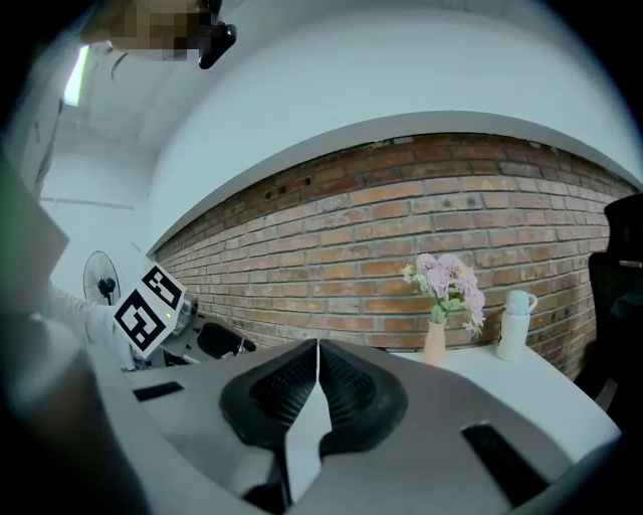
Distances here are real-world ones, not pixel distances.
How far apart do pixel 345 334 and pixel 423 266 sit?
0.333m

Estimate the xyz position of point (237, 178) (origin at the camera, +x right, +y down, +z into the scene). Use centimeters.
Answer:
(-33.2, -32.5, 51.3)

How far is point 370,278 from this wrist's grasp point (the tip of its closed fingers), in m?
0.381

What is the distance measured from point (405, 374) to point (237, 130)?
2.882ft

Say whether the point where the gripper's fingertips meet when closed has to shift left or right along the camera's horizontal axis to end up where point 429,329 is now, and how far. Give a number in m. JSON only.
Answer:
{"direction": "right", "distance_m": 0.286}

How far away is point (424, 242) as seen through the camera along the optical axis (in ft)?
1.277

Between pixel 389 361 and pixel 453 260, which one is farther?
pixel 453 260

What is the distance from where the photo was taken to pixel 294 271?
1.822ft

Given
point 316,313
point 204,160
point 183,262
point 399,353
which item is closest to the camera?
point 399,353

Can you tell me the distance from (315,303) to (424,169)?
56.8 centimetres

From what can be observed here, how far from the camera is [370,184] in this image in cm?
44.5

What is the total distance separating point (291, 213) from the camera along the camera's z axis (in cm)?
55.7

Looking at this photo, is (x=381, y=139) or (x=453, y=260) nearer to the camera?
(x=453, y=260)

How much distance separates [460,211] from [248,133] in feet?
2.632

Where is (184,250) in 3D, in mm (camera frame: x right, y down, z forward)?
(-1086, -78, 960)

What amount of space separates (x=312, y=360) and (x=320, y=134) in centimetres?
50.4

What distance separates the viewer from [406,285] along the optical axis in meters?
0.411

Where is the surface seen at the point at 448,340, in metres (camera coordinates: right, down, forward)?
(0.389, 0.244, 0.354)

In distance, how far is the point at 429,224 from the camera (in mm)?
382

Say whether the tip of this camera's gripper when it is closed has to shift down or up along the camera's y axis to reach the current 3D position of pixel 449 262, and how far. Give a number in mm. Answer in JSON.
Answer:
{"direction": "up", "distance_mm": 51}

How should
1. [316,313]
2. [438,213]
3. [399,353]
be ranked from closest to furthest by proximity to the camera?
[438,213] → [399,353] → [316,313]

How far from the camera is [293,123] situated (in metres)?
0.391

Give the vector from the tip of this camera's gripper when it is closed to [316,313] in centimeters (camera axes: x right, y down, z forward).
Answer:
(-1.0, 13.4, 41.7)

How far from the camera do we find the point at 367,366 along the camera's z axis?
68mm

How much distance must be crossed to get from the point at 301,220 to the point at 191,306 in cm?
44.6

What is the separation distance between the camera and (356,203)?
1.527 feet

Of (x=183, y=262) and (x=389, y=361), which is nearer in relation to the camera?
(x=389, y=361)
